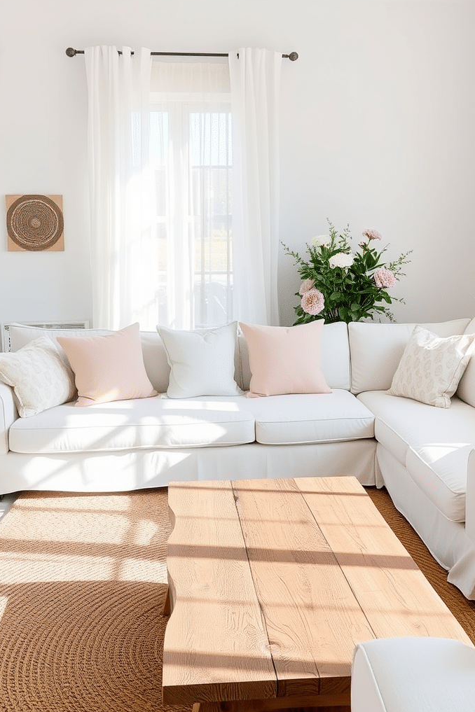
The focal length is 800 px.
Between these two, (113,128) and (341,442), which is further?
(113,128)

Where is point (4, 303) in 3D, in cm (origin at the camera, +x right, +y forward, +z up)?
(-150, 526, 34)

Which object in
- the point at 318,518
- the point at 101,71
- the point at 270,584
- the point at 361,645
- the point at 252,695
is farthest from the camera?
the point at 101,71

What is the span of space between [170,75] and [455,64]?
1.89m

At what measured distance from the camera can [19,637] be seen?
2.75 m

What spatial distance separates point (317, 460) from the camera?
409 cm

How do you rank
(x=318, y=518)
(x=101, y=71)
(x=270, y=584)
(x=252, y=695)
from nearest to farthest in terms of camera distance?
(x=252, y=695) → (x=270, y=584) → (x=318, y=518) → (x=101, y=71)

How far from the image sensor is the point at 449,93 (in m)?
5.26

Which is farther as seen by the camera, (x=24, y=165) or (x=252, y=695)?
(x=24, y=165)

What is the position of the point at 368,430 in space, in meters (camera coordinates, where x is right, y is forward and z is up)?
(0.67, 4.09, -0.38)

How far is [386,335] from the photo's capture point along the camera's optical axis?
4640 millimetres

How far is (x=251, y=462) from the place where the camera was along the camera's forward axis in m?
4.06

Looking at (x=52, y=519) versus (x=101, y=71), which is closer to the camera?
(x=52, y=519)

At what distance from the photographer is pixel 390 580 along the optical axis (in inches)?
87.3

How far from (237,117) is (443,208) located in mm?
1514

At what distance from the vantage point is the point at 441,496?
3.10 meters

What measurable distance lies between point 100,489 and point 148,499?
9.7 inches

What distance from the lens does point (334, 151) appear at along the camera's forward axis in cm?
529

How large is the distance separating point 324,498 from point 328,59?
334 cm

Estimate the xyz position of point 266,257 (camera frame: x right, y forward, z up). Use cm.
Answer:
(19, 516, 64)

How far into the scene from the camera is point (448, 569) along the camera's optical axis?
3175 millimetres

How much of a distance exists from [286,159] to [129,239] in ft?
3.81

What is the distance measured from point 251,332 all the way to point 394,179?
1.69 m
